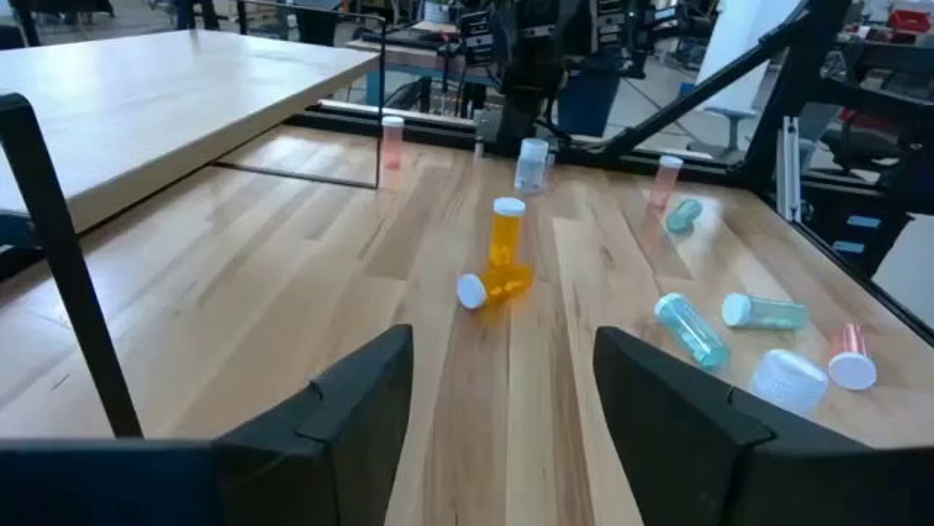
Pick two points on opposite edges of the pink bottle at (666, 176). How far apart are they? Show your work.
True size ≈ 6.4 cm
Endpoints: (659, 206), (672, 156)
Size in pixels = √((672 − 659)² + (206 − 156)²) = 52 px
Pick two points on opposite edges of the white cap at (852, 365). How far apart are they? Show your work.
True size ≈ 2.7 cm
Endpoints: (852, 352), (852, 389)
Size in pixels = 389 − 352 = 37 px
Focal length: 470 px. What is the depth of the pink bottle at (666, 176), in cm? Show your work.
Depth = focal length × true size ÷ size in pixels = 470 × 6.4 ÷ 52 = 57.8 cm
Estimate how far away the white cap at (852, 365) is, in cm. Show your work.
Depth = focal length × true size ÷ size in pixels = 470 × 2.7 ÷ 37 = 34.3 cm
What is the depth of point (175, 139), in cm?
20.5
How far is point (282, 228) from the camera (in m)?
0.451
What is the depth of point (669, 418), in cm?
7.6
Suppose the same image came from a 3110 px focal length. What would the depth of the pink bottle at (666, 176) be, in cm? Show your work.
Depth = focal length × true size ÷ size in pixels = 3110 × 6.4 ÷ 52 = 382.8 cm
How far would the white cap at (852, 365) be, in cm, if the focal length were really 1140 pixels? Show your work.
Depth = focal length × true size ÷ size in pixels = 1140 × 2.7 ÷ 37 = 83.2 cm
